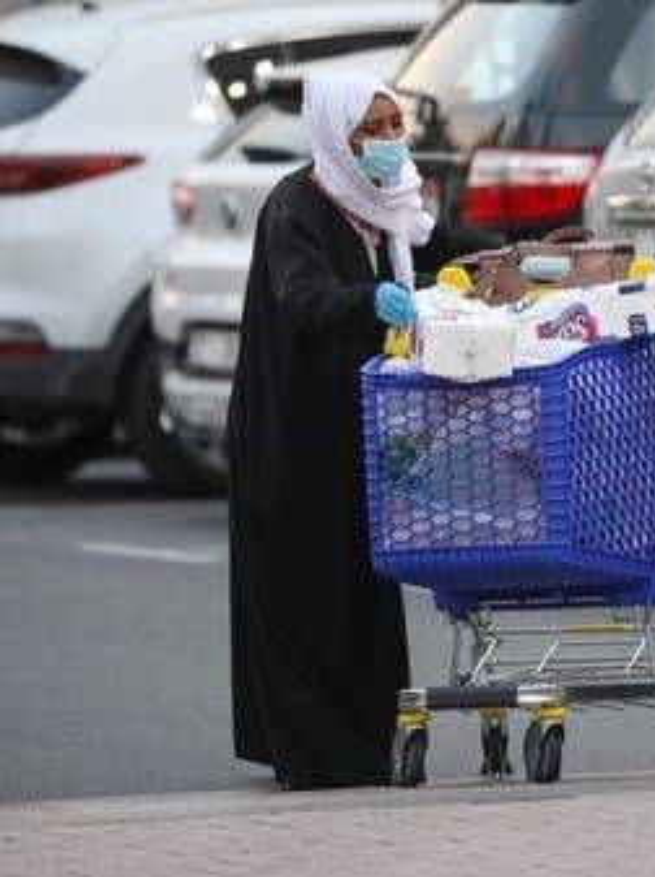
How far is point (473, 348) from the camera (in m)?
17.891
